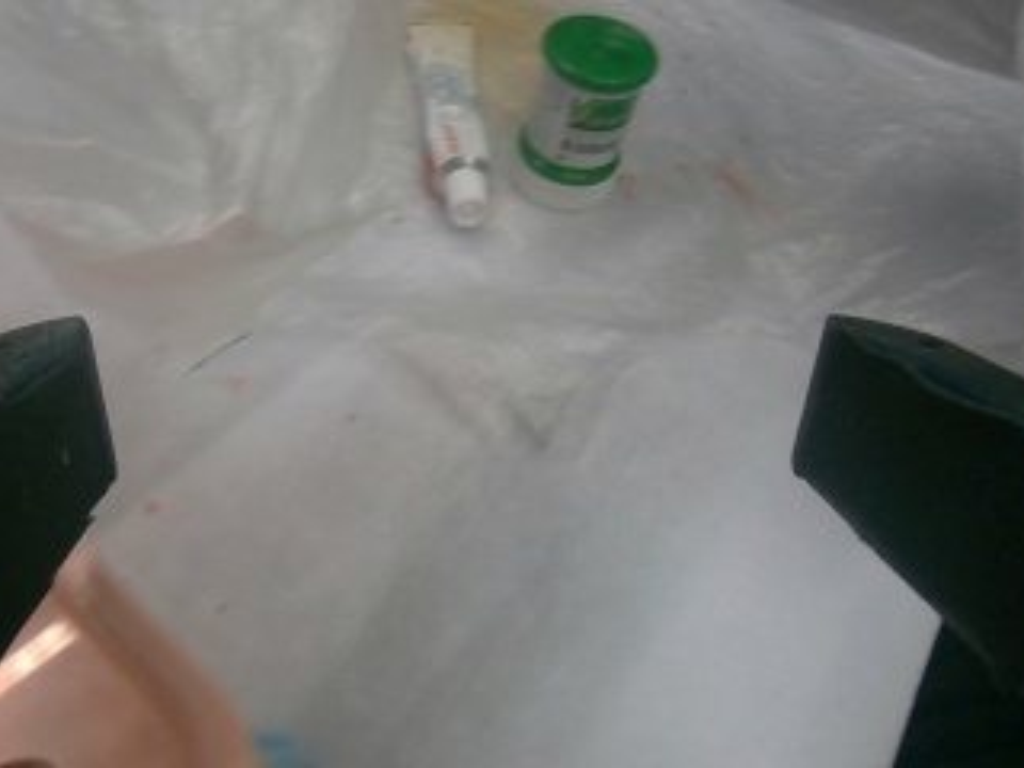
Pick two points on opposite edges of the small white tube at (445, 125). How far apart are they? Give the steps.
Actual size ≈ 2.3 cm
Edges: (422, 129), (482, 120)
Size in pixels = sqrt((482 - 422)^2 + (129 - 120)^2) = 61 px
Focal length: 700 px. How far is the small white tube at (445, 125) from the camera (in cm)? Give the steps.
Depth = focal length * actual size / size in pixels = 700 * 2.3 / 61 = 26.4 cm
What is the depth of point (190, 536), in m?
0.18
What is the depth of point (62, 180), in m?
0.24
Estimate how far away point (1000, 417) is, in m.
0.06
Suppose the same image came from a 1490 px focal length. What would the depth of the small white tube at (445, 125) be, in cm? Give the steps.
Depth = focal length * actual size / size in pixels = 1490 * 2.3 / 61 = 56.2 cm
